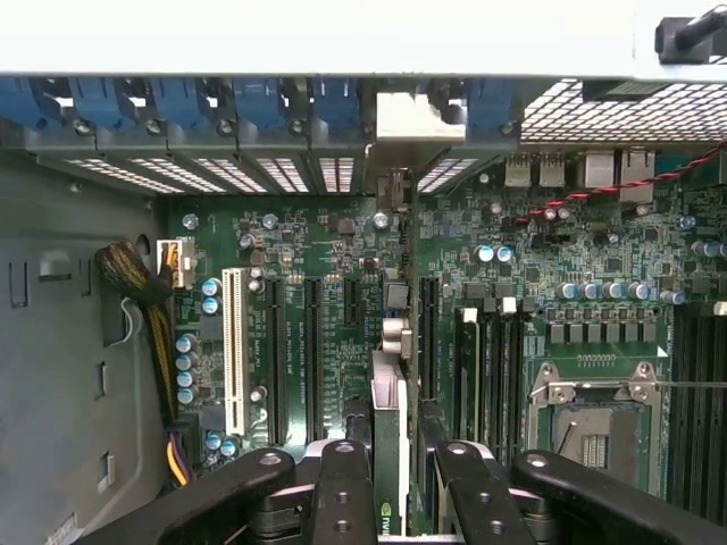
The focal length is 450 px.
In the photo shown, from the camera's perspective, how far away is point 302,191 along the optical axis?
223mm

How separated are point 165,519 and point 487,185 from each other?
212 mm

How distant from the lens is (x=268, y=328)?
238mm

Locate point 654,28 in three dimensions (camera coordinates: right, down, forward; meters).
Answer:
(0.060, -0.051, 0.091)

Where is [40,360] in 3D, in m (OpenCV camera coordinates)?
(-0.106, 0.027, 0.145)

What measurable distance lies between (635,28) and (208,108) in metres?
0.10

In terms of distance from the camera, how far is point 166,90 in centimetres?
11.2

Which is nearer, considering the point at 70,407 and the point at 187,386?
the point at 70,407

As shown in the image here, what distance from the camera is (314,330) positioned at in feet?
0.79

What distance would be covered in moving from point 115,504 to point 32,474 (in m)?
0.06

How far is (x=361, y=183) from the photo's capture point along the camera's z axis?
0.20 metres

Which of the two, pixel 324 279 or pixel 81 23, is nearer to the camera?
pixel 81 23

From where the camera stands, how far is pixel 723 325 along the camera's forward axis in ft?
0.81

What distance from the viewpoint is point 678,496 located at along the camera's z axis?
0.25 metres

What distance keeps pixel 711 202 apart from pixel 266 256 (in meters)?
0.25

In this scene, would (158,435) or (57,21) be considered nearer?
(57,21)

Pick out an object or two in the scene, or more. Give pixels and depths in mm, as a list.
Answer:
- gpu (389, 432): 132 mm

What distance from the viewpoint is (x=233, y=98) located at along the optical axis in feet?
0.41
